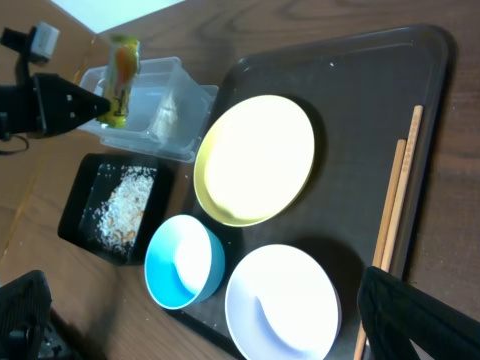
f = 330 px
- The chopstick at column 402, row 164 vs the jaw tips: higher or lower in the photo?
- higher
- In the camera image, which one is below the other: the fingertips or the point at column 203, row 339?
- the point at column 203, row 339
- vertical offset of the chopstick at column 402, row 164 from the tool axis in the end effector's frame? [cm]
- down by 4.8 centimetres
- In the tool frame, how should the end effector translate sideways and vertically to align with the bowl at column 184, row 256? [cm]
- left by 2.2 centimetres and down by 22.3 centimetres
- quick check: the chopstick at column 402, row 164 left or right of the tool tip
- right
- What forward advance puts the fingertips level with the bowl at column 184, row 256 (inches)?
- 12.0 inches
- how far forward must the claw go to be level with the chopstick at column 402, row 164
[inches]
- 8.9 inches
